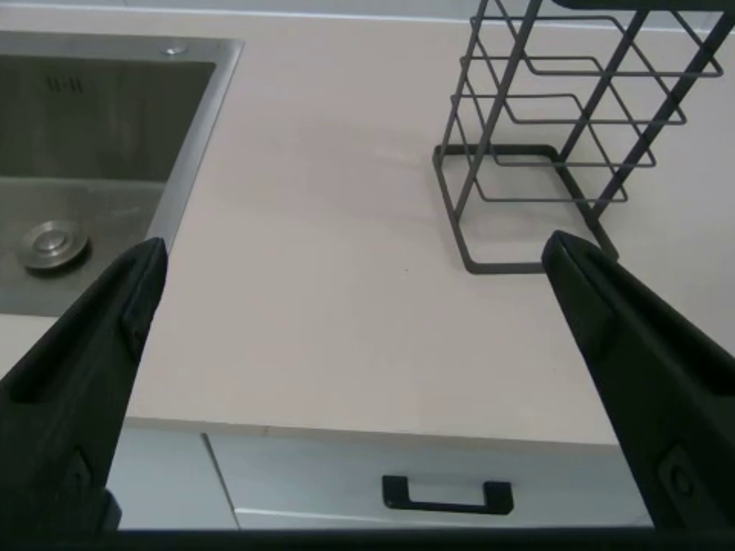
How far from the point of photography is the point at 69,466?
0.071 m

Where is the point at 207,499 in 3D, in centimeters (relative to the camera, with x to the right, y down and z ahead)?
(-13.3, 18.6, 39.8)

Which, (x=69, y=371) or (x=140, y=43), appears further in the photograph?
(x=140, y=43)

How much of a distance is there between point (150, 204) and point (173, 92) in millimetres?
143

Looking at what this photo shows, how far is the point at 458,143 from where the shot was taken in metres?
0.448

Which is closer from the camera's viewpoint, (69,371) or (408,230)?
(69,371)

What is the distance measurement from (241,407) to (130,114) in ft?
1.517

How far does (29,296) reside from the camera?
31.2cm

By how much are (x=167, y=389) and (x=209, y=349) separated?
3.3cm

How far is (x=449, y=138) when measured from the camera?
1.391 ft

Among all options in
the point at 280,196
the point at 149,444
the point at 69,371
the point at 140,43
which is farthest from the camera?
the point at 140,43

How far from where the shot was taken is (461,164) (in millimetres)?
431

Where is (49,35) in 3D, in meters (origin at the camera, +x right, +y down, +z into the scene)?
(-0.380, -0.287, 0.564)

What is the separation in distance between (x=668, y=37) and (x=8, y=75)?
795 mm

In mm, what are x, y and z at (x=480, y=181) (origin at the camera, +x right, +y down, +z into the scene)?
(89, -76, 415)

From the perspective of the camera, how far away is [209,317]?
1.018 ft

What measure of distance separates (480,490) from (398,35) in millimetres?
512

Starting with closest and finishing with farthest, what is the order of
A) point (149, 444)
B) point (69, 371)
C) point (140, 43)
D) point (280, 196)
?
point (69, 371) < point (149, 444) < point (280, 196) < point (140, 43)

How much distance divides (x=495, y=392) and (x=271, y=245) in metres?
0.179

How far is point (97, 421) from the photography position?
3.22 inches

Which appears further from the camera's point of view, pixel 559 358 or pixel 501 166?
pixel 501 166

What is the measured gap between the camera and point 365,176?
1.366ft

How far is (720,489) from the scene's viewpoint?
0.250 ft
